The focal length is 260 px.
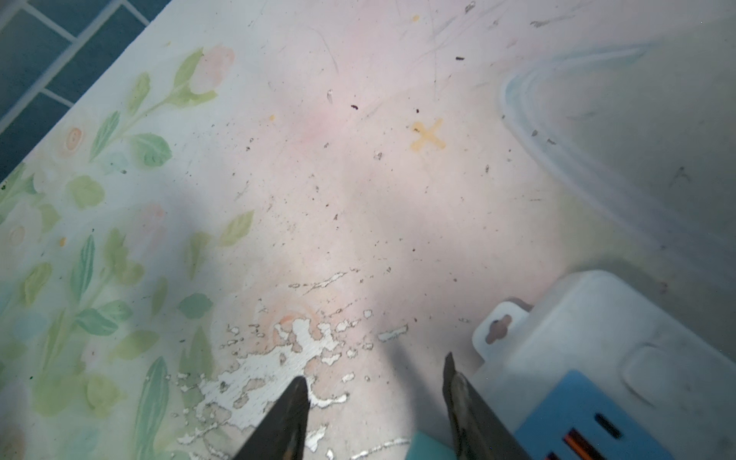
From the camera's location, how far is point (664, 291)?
0.111 meters

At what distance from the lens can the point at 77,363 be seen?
18.7 cm

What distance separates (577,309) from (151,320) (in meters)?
0.242

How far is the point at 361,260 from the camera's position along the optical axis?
148 millimetres

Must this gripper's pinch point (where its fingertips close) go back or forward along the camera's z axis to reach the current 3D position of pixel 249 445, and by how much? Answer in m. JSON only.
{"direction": "back", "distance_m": 0.029}

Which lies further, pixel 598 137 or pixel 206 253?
pixel 206 253

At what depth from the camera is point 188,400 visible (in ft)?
0.515

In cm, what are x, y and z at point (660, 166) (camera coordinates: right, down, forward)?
(13.7, -3.2, 12.2)

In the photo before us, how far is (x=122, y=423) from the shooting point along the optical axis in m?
0.166

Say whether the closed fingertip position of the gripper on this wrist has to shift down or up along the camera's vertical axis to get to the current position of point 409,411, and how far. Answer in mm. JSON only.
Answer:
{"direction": "down", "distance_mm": 27}

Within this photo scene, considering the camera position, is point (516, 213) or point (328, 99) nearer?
point (516, 213)

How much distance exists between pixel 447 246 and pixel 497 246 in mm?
24

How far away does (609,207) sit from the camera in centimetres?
12.4

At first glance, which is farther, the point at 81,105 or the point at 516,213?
the point at 81,105

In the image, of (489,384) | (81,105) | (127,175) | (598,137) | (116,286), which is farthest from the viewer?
(81,105)

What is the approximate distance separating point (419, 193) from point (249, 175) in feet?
0.396

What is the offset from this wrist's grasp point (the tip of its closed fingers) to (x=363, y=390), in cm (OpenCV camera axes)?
(-0.5, 2.2, 3.7)

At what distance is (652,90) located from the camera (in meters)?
0.130

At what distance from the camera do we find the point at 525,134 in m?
0.141

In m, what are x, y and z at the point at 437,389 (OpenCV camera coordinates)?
(0.031, 0.068, 0.124)

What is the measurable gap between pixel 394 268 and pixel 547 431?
85 millimetres

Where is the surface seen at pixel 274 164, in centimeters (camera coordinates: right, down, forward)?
(-6.8, -4.8, 18.0)

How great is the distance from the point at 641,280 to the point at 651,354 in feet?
0.145

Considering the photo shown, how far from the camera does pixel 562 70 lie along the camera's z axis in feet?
0.473

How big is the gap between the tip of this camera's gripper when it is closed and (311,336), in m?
0.061

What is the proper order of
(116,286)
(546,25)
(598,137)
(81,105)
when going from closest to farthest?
1. (598,137)
2. (546,25)
3. (116,286)
4. (81,105)
